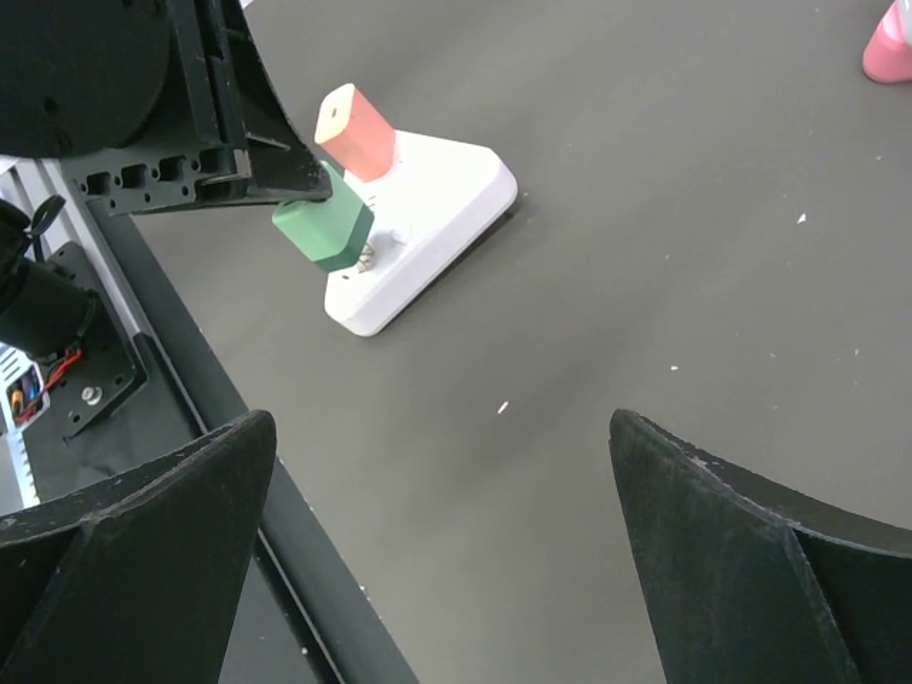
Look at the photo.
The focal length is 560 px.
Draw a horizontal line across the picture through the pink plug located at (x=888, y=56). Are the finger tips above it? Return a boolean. false
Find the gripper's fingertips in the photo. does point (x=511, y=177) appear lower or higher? higher
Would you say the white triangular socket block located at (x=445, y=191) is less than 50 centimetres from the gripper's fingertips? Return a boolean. true
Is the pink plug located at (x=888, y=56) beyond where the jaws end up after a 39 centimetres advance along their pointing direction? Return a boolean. false
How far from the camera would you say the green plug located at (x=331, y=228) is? about 28.6 centimetres
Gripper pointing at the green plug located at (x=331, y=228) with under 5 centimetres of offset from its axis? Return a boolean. false
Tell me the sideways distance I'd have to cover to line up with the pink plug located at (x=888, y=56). right 23.4 centimetres
